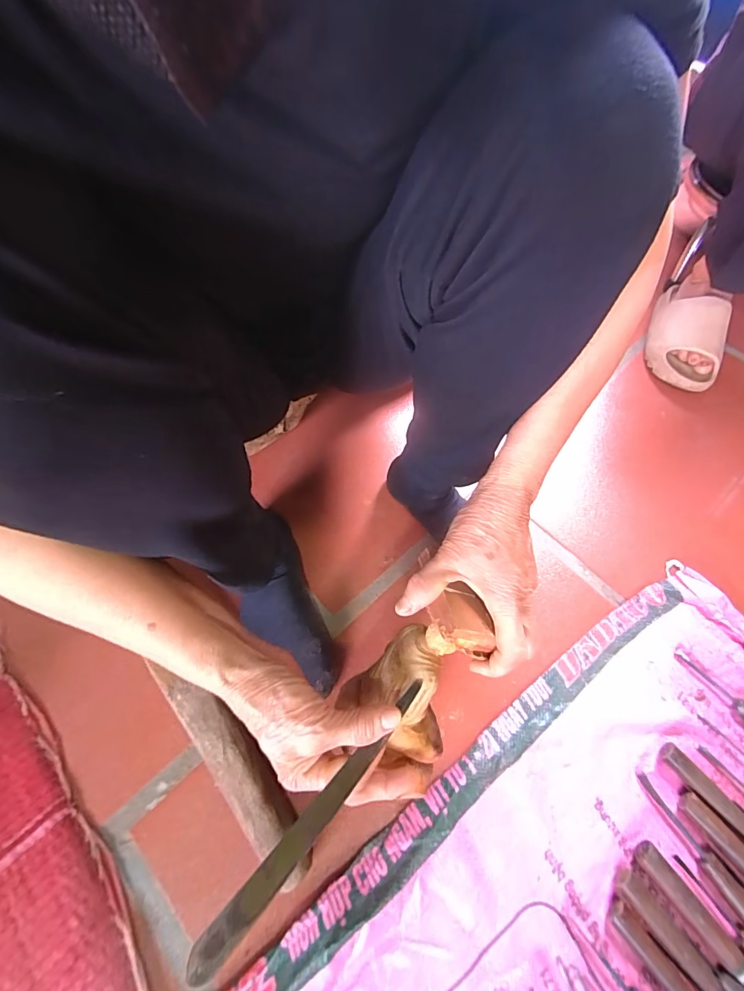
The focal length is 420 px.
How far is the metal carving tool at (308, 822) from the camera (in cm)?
27.6
